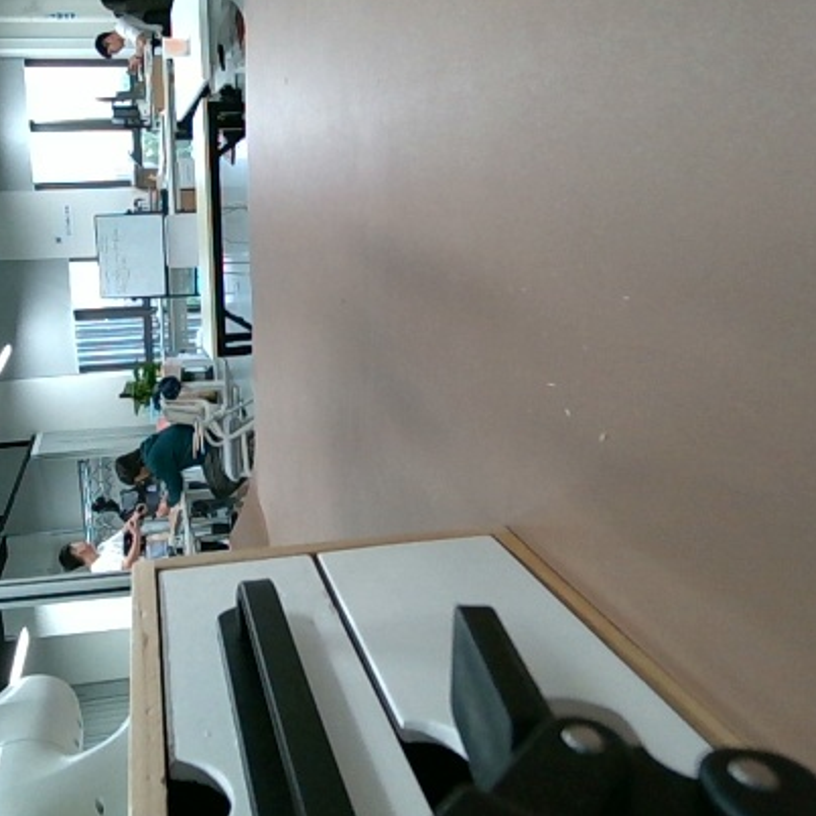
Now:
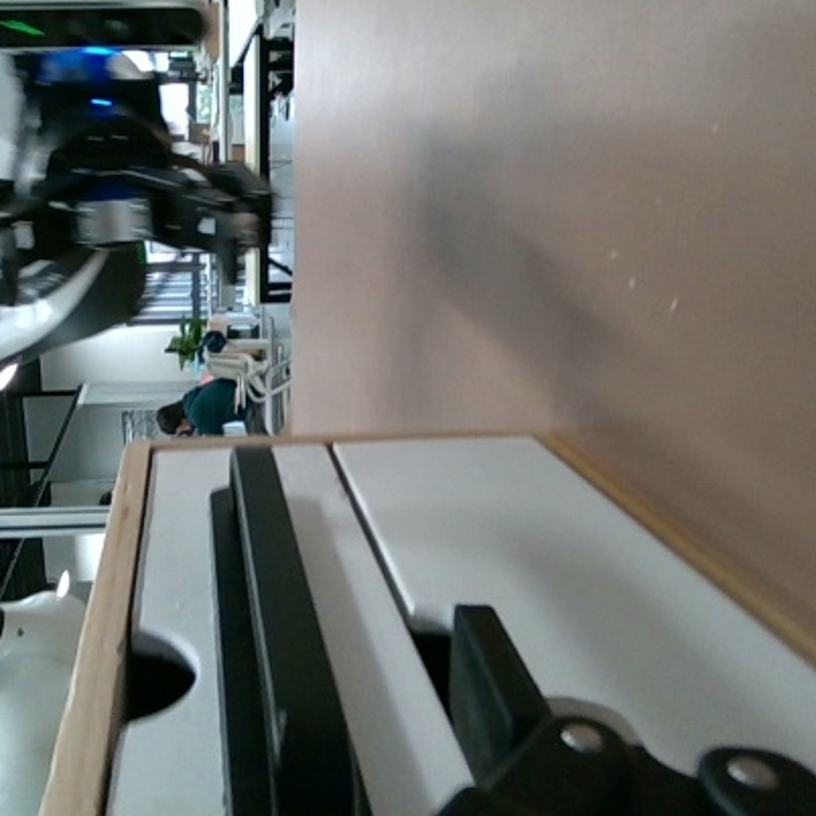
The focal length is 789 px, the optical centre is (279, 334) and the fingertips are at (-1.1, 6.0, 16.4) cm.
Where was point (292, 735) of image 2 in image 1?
out of view
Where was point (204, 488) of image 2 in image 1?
[210, 609]
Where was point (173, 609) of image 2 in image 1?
[202, 738]
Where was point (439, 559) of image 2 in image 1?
[419, 668]
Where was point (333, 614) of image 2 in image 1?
[338, 733]
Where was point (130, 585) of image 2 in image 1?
[162, 717]
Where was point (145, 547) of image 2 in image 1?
[167, 676]
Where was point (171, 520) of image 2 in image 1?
[186, 646]
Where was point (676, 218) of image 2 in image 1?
[600, 365]
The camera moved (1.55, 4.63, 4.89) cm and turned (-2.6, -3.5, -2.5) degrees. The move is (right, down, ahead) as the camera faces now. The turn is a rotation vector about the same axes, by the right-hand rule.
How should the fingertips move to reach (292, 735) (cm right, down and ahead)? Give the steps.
Match in image 1: out of view, so can't triangulate
Depth by eye ≈ 13.4 cm
Right of the camera = (x − centre x) × depth ÷ focal length = (292 − 279) × 13.4 ÷ 789 = 0.2 cm
Down from the camera = (y − centre y) × depth ÷ focal length = (735 − 334) × 13.4 ÷ 789 = 6.8 cm
From the fingertips = (right, down, depth) − fingertips = (0.2, 6.8, 13.4) − (-1.1, 6.0, 16.4) = (1.3, 0.8, -3.0) cm
Between the fingers? maybe
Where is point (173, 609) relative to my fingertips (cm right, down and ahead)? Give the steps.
Match in image 1: (202, 738)
Lens distortion: small
Without the rotation = (202, 738) rotated by (2.6, 3.5, 2.5) degrees = (235, 689)
Disparity in y = 689 − 609 = 80 px
Pixels from centre = 689 − 334 = 355 px
Depth = (focal length × move down − pixels from centre × move ahead) ÷ disparity = (789 × 4.63 − 355 × 4.89) ÷ 80 = (3653.07 − 1735.95) ÷ 80 = 1917.12 ÷ 80 = 24.0 cm
Right of the camera = (x − centre x) × depth ÷ focal length = (173 − 279) × 24.0 ÷ 789 = -3.2 cm
Down from the camera = (y − centre y) × depth ÷ focal length = (609 − 334) × 24.0 ÷ 789 = 8.4 cm
From the fingertips = (right, down, depth) − fingertips = (-3.2, 8.4, 24.0) − (-1.1, 6.0, 16.4) = (-2.1, 2.4, 7.6) cm
Between the fingers? no
